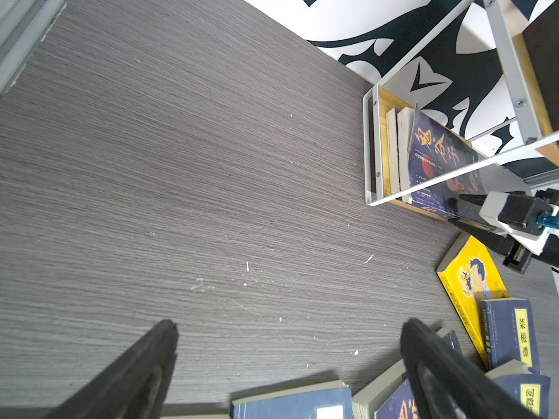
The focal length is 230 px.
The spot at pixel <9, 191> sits 20.0 cm from the camera.
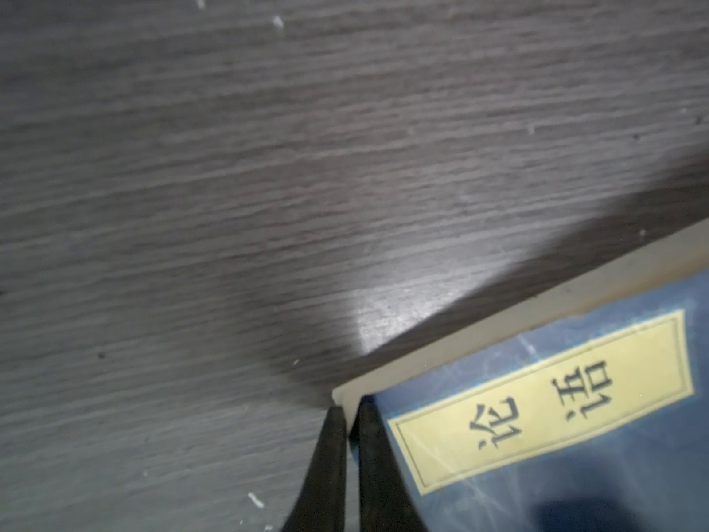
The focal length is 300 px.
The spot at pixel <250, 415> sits 9.9 cm from the camera.
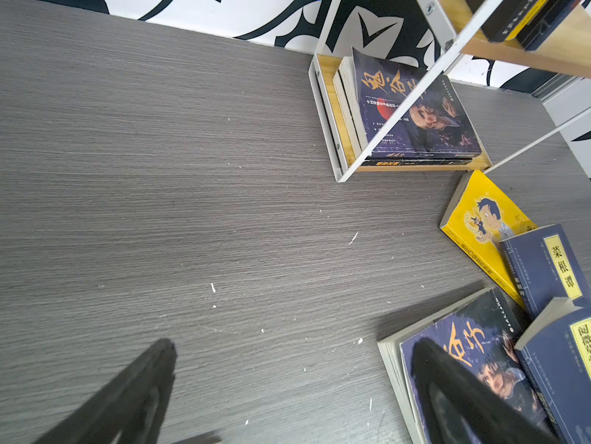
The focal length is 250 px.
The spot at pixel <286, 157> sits 35.1 cm from the camera.
